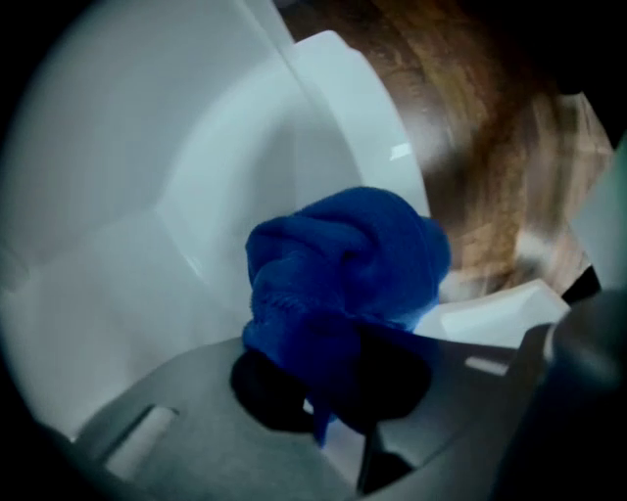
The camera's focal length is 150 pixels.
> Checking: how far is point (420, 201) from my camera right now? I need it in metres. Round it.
0.14 m
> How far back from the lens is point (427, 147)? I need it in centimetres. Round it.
12 cm
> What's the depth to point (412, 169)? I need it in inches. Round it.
5 in
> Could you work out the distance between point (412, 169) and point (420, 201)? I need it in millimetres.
35 mm
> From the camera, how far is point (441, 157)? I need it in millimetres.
115 mm
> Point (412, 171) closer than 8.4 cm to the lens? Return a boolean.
False
